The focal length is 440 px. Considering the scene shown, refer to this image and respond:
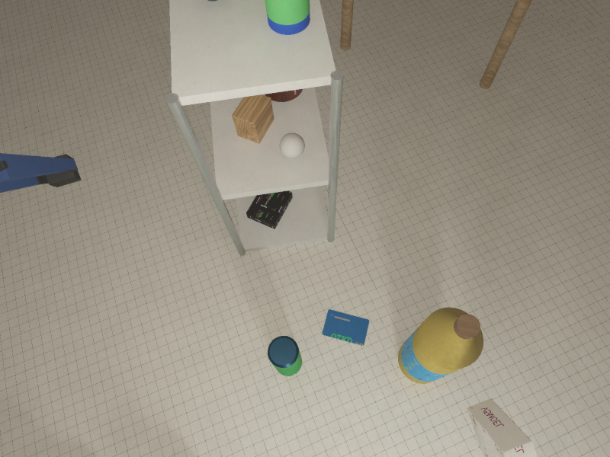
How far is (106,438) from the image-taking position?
2.691ft

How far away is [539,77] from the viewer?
113.5cm

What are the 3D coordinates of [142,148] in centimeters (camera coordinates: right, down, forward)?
(-40.0, -19.8, 109.0)

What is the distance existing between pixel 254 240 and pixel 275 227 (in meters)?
0.054

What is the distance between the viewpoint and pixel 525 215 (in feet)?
3.199

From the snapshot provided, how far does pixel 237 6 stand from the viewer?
1.891 ft

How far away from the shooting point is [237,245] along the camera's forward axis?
35.77 inches

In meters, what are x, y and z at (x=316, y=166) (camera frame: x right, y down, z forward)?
(0.020, -0.106, 0.751)

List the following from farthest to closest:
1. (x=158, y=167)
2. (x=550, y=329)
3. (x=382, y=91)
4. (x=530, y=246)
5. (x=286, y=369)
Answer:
(x=382, y=91), (x=158, y=167), (x=530, y=246), (x=550, y=329), (x=286, y=369)

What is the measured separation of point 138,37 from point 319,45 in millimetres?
915

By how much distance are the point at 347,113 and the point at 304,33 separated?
571 mm

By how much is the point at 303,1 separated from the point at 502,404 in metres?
0.760

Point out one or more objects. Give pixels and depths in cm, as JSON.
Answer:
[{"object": "card", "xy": [345, 327], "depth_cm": 88.8}, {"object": "bottle", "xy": [441, 346], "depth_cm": 61.6}, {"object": "box", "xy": [269, 208], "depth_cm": 96.2}, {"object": "block", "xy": [253, 117], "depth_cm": 72.8}]

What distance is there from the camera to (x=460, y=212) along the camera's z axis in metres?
0.984

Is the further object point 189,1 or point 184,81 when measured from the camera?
point 189,1

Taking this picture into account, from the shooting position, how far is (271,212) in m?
0.958

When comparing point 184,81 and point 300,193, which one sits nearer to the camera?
point 184,81

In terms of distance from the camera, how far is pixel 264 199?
0.971 m
